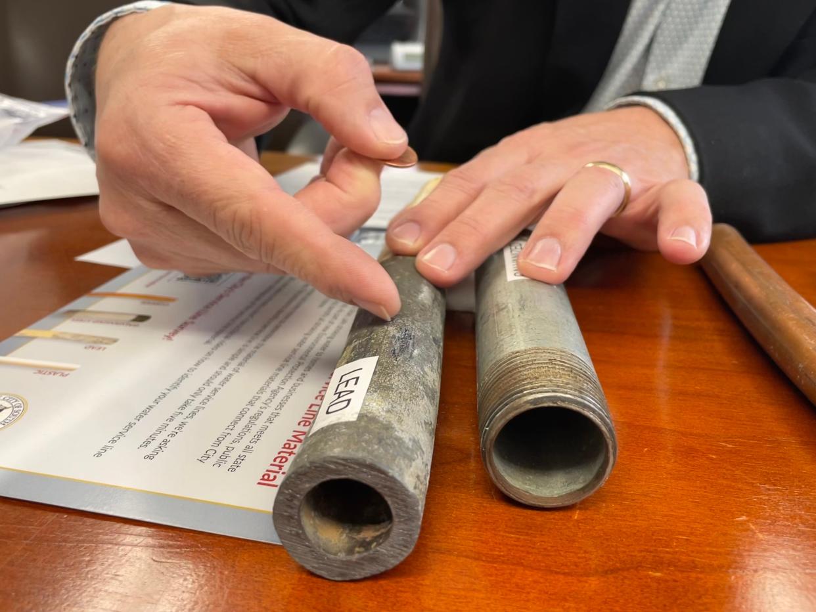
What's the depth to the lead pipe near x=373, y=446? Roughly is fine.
20 cm
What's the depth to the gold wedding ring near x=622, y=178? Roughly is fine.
33 cm
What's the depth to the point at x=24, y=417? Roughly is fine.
25 cm
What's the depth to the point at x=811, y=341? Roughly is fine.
26 cm
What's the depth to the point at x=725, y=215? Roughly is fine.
37 cm
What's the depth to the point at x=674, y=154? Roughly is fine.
36 cm
